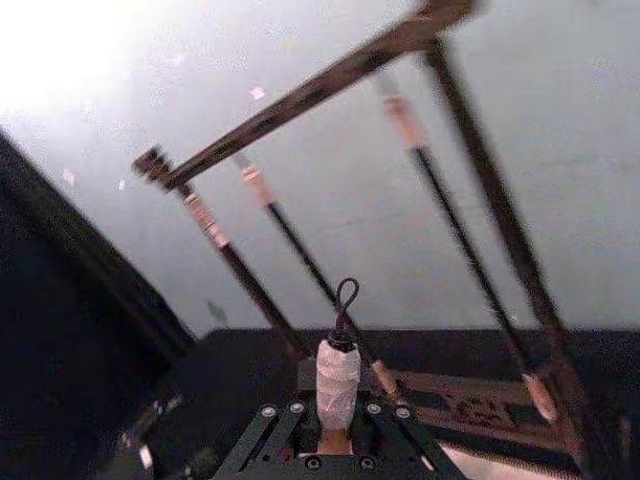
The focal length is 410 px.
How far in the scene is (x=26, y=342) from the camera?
2.716ft

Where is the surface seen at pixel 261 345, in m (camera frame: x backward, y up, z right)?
(-0.754, -0.193, -0.107)

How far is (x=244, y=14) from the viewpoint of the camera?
1.301 feet

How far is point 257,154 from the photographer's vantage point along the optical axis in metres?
0.512

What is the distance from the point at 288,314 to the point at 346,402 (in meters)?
0.606

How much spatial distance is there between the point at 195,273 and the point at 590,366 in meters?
0.664

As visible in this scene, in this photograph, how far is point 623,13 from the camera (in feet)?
0.847

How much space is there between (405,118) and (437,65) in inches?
1.00

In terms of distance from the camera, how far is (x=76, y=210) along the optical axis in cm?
92.2

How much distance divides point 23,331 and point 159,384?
295 mm

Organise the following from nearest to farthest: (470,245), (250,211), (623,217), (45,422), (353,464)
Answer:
(353,464) → (470,245) → (623,217) → (250,211) → (45,422)

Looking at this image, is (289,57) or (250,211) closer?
(289,57)

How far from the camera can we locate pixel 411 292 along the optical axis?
52.4 cm

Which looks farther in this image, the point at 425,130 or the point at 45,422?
the point at 45,422

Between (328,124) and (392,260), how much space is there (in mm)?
182

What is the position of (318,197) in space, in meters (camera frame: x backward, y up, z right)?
(-0.504, 0.052, -0.001)

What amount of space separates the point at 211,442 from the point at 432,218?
1.481ft

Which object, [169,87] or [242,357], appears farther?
[242,357]

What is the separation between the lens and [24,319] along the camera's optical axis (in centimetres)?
83.4

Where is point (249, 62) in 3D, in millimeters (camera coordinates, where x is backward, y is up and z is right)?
(-429, 186, -73)

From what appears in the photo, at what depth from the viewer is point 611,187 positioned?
32.4cm

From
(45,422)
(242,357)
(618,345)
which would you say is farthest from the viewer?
(45,422)

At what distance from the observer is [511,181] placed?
36.4 cm
